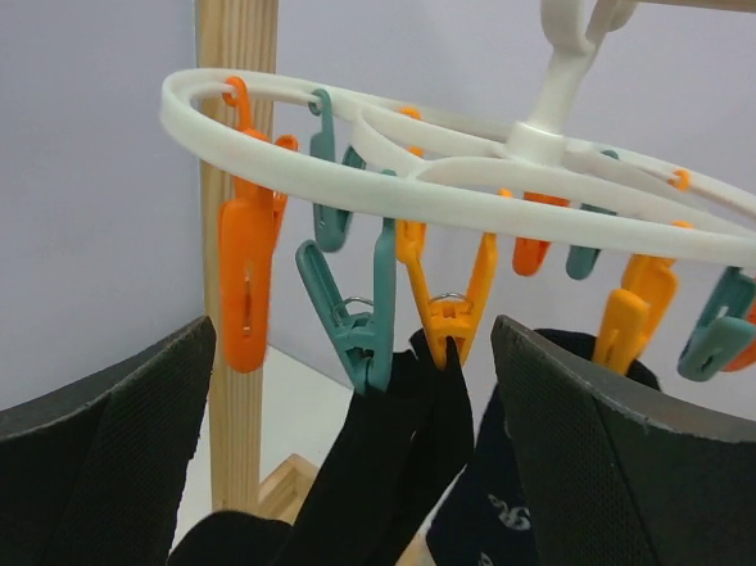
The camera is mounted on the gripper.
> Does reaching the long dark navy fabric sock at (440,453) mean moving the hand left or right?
right
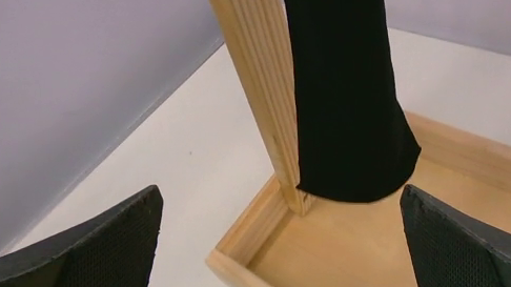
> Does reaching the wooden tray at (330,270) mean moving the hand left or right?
right
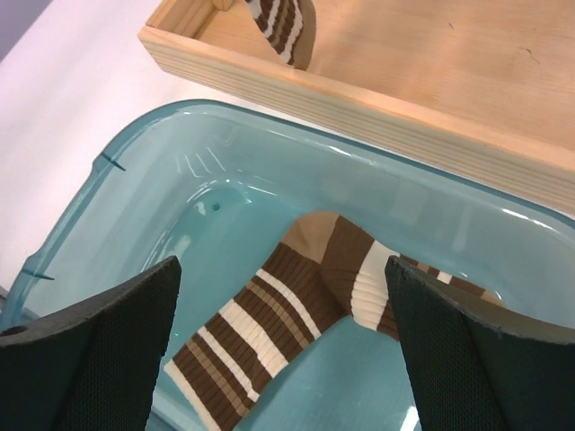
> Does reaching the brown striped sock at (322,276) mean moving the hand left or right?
right
